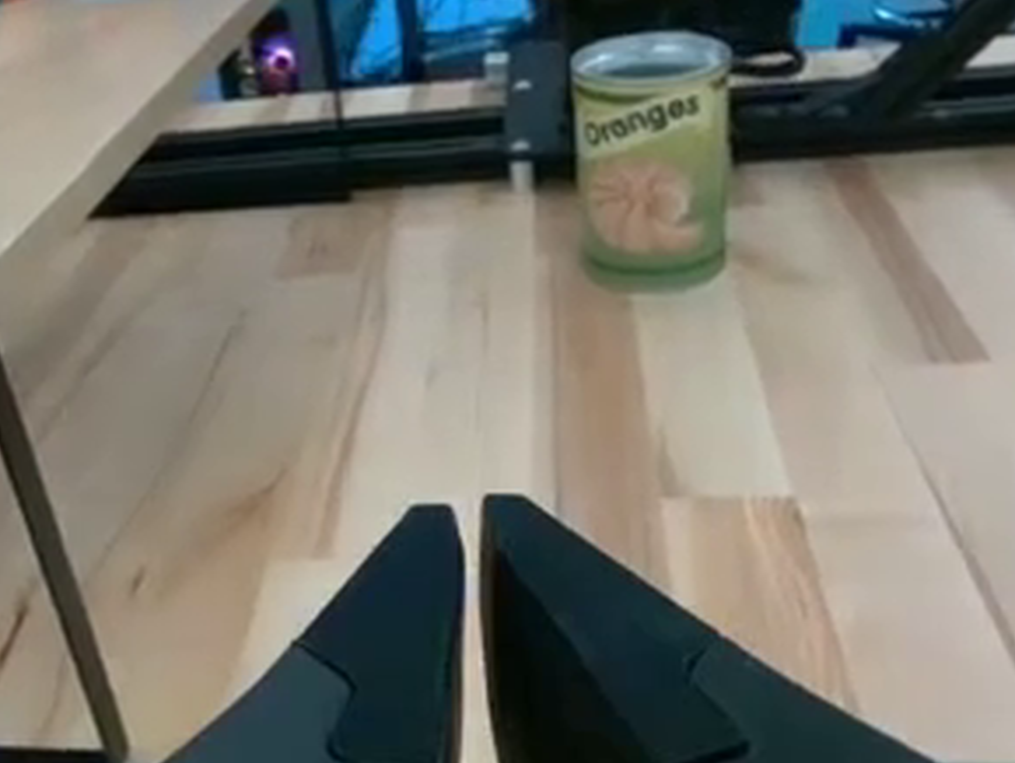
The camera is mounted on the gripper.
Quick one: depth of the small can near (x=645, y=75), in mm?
approx. 476 millimeters
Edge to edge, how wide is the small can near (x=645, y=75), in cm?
approx. 6.4 centimeters
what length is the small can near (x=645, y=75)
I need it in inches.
approx. 4.3 inches
